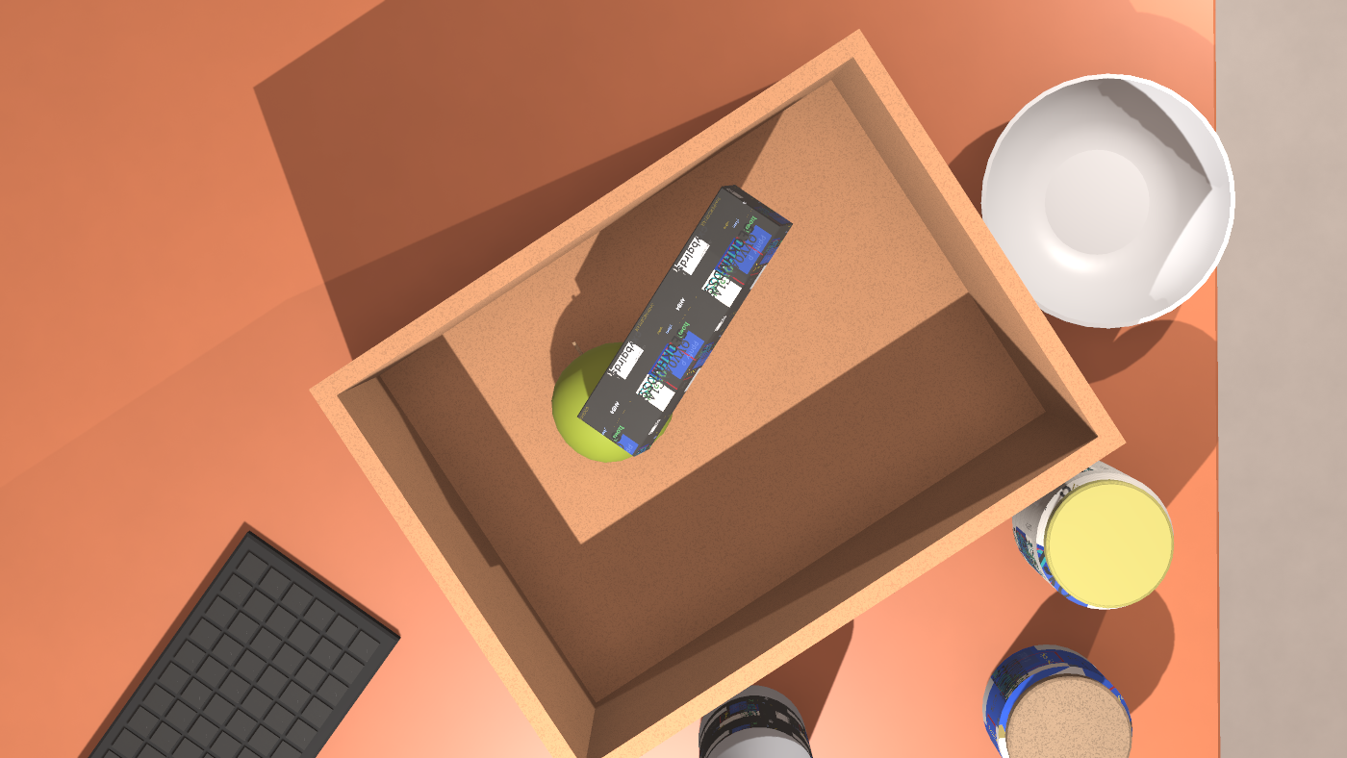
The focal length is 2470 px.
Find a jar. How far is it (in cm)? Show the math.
Location: (1098, 538)
Endpoints: (1044, 578), (1161, 503)
Apparent size = √((1161 - 1044)² + (578 - 503)²) = 139 px
True size ≈ 9.0 cm
Distance = focal length × true size / apparent size = 2470 × 9.0 / 139 = 159.9 cm
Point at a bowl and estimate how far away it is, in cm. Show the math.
Location: (1109, 199)
Endpoints: (1044, 91), (1181, 303)
Apparent size = √((1181 - 1044)² + (303 - 91)²) = 252 px
True size ≈ 17.1 cm
Distance = focal length × true size / apparent size = 2470 × 17.1 / 252 = 167.6 cm
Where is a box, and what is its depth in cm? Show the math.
Location: (684, 319)
Endpoints: (608, 437), (759, 201)
Apparent size = √((759 - 608)² + (437 - 201)²) = 280 px
True size ≈ 18.3 cm
Distance = focal length × true size / apparent size = 2470 × 18.3 / 280 = 161.4 cm
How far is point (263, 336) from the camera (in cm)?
172.6
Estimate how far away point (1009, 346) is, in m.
1.683
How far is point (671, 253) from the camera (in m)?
1.719
